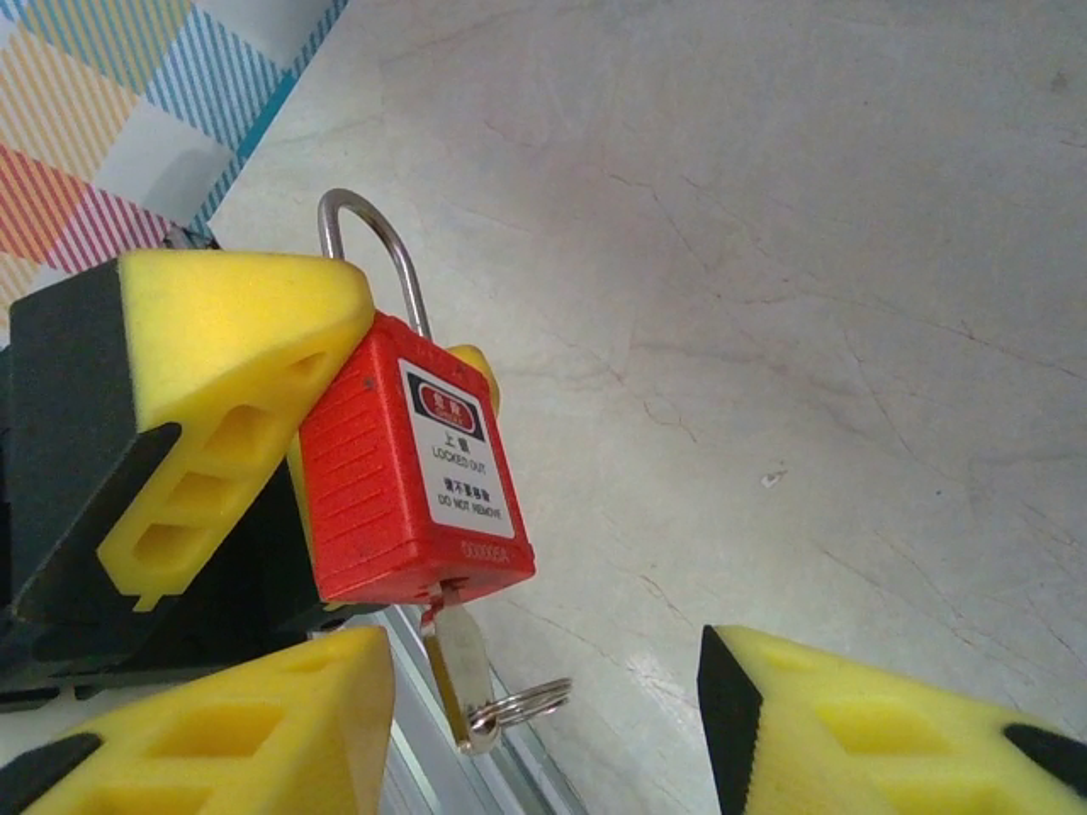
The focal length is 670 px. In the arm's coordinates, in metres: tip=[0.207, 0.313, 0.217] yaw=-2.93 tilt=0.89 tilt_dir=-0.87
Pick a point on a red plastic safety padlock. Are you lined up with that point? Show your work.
Red plastic safety padlock: at (410, 484)
Where the gripper would land if lowered straight down: (809, 629)
Gap right in the picture ≈ -0.018 m
Gap up in the picture ≈ 0.025 m
Picture right, in the arm's axes = (cos(yaw), sin(yaw)) = (cos(-2.93), sin(-2.93)) = (-0.978, -0.210)
Picture up, in the arm's axes = (-sin(yaw), cos(yaw)) = (0.210, -0.978)
Move = gap right * picture right + gap up * picture up = -0.018 * (-0.978, -0.210) + 0.025 * (0.210, -0.978) = (0.023, -0.021) m
Target = tip + move = (0.207, 0.313) + (0.023, -0.021) = (0.230, 0.292) m
Length of the move = sqrt(0.023^2 + (-0.021)^2) = 0.031 m
Lined up (within 0.02 m)? 0.031 >= 0.02, so no
